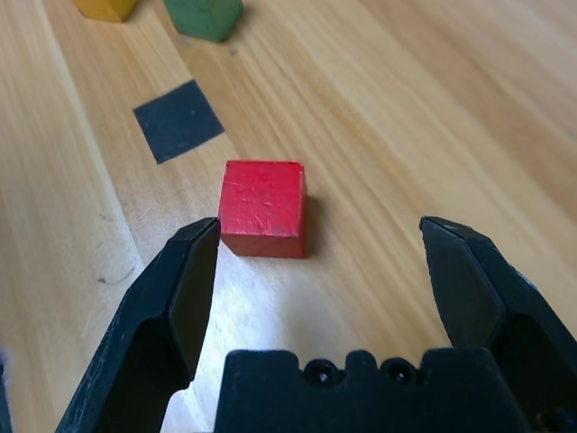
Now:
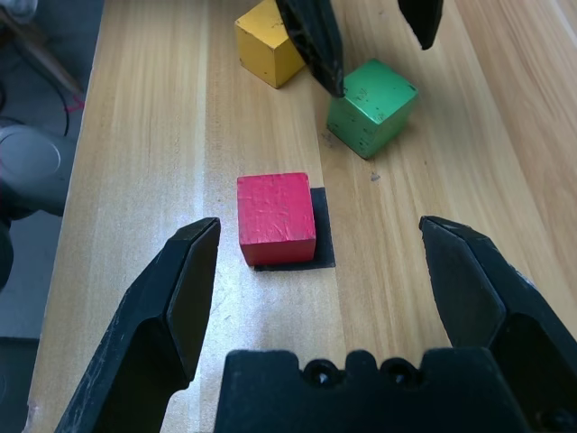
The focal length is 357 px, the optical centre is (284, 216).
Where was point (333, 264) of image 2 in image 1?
[222, 130]
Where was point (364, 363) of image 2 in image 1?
on the gripper
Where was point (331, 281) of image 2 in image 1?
[225, 143]
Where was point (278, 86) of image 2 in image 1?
[122, 19]
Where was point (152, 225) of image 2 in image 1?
[55, 171]
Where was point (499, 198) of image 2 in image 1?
[342, 23]
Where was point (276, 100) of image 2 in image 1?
[126, 31]
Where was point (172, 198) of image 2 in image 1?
[64, 144]
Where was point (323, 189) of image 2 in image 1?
[193, 80]
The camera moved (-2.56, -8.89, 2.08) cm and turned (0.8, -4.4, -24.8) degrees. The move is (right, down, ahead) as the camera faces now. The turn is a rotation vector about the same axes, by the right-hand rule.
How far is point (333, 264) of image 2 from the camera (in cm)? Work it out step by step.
Match in image 1: (222, 130)
Lens distortion: small
With the camera's turn undone = (222, 130) rotated by (-0.8, 4.4, 24.8) degrees = (289, 124)
Shift in y = 124 - 264 = -140 px
Pixels from centre = 124 - 216 = -92 px
Depth = (focal length × move down - pixels from centre × move ahead) / shift = (357 × (-8.89) - (-92) × 2.08) / (-140) = (-3173.73 - (-191.36)) / (-140) = -2982.37 / (-140) = 21.3 cm
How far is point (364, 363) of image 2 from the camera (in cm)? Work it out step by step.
Match in image 1: it moves with the camera, so can't triangulate
Depth ≈ 6.2 cm
